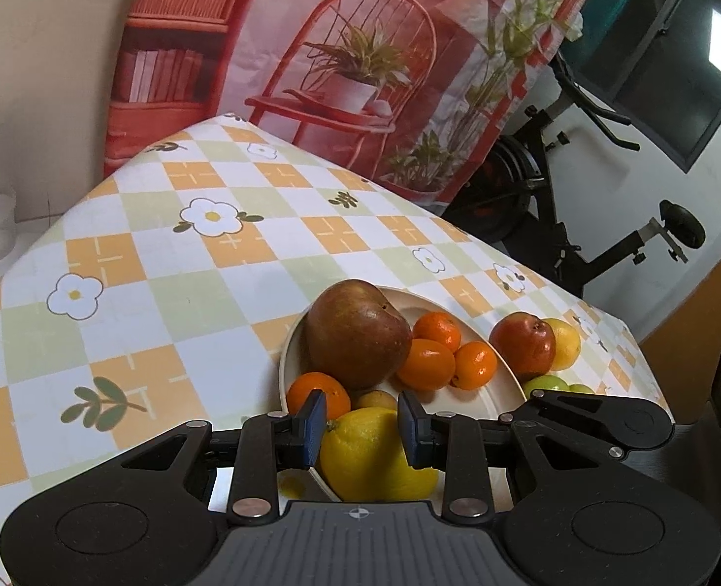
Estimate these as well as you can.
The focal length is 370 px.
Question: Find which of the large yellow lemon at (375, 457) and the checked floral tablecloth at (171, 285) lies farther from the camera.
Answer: the checked floral tablecloth

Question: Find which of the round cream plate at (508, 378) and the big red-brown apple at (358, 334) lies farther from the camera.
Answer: the round cream plate

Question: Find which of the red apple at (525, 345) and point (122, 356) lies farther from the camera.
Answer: the red apple at (525, 345)

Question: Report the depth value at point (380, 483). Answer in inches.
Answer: 5.6 in

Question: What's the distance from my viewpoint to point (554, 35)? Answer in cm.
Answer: 91.8 cm

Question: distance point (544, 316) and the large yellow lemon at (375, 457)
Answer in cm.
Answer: 40.4 cm

